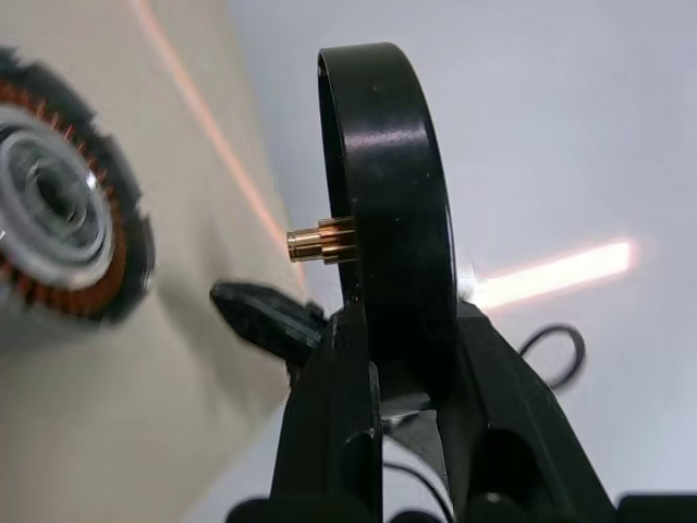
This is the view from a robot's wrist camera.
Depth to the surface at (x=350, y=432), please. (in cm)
6.1
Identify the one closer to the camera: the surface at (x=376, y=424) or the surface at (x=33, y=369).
surface at (x=376, y=424)
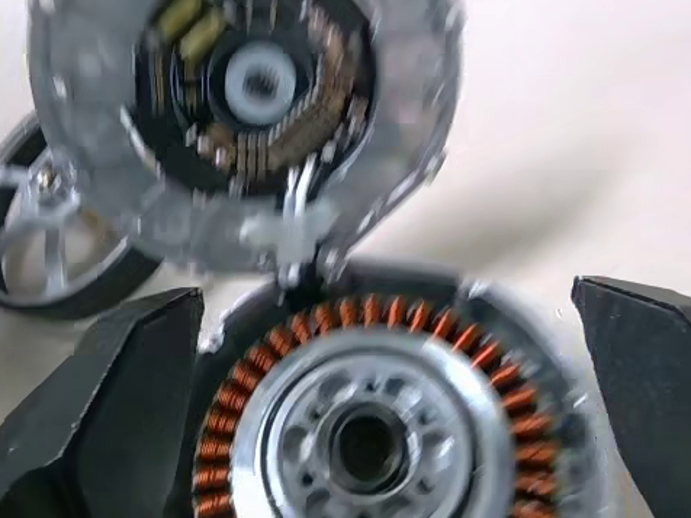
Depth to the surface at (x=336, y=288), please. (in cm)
15.1
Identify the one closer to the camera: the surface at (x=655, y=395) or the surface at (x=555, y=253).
surface at (x=655, y=395)
